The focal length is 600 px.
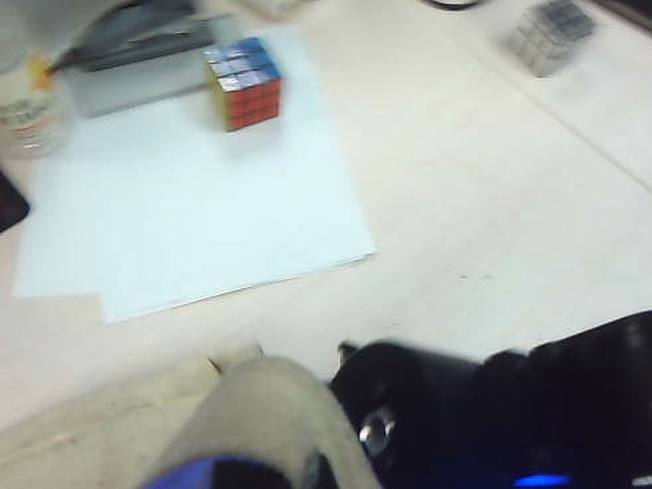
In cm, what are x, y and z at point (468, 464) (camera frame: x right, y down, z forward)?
(4.7, 7.2, 19.9)

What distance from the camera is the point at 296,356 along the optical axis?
1.681 feet

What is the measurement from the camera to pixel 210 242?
0.554 metres

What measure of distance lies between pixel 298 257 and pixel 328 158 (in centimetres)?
11.5

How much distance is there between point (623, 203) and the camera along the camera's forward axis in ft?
2.016

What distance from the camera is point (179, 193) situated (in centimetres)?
57.5

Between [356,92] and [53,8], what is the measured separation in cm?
30.8

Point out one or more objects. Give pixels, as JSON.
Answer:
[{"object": "clear bottle", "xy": [5, 89]}]

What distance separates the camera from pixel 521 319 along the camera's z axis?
1.787 ft

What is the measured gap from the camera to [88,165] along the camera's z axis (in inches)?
22.86

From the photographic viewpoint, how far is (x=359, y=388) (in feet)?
0.750

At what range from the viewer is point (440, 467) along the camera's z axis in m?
0.194

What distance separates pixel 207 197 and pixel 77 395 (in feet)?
0.661

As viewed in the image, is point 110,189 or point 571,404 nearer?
point 571,404

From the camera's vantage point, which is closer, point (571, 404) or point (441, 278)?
point (571, 404)

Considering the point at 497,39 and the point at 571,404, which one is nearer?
the point at 571,404

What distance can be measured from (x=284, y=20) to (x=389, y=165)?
226 millimetres

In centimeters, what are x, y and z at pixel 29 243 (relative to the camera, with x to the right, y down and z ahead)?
(-25.5, -0.1, 53.9)
